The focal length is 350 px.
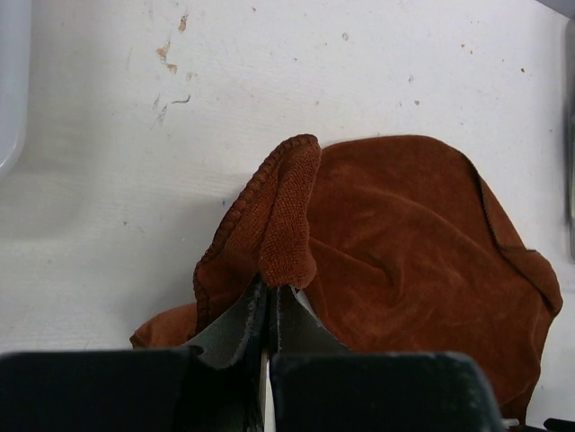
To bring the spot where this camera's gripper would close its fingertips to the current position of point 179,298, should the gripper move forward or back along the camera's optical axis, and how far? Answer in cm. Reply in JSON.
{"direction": "forward", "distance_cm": 12.8}

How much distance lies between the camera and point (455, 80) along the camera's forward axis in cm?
41.8

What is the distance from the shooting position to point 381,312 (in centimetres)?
34.1

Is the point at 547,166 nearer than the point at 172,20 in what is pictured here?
No

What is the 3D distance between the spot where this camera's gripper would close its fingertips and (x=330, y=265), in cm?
17.8

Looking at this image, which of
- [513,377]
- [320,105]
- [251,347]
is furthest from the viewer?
[513,377]

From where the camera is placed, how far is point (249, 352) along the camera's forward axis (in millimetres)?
71

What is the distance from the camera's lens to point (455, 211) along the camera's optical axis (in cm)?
39.8

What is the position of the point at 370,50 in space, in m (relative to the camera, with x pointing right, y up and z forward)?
(0.082, 0.178, 0.370)

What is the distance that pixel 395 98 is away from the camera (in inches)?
14.92

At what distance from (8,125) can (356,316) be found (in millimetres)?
312

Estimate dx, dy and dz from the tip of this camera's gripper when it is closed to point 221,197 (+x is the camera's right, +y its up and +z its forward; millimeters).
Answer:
(-52, 42, 147)

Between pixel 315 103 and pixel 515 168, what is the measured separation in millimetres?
293

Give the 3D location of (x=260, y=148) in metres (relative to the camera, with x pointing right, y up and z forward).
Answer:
(-0.030, 0.063, 0.312)

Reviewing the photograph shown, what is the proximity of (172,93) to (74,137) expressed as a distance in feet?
0.268

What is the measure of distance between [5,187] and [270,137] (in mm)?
200

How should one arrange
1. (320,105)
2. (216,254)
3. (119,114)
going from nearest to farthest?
(216,254) → (119,114) → (320,105)

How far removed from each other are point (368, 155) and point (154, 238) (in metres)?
0.214

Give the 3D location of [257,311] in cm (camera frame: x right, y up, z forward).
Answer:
(-1.0, -2.6, 10.0)

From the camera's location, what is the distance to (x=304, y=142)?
0.154m

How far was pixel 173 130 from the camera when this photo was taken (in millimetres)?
283

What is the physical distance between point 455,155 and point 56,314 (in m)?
0.413

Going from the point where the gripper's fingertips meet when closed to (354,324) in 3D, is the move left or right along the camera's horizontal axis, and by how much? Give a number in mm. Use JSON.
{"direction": "right", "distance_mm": 65}

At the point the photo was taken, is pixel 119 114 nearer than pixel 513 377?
Yes

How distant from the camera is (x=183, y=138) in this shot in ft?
0.938

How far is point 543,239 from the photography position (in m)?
0.464
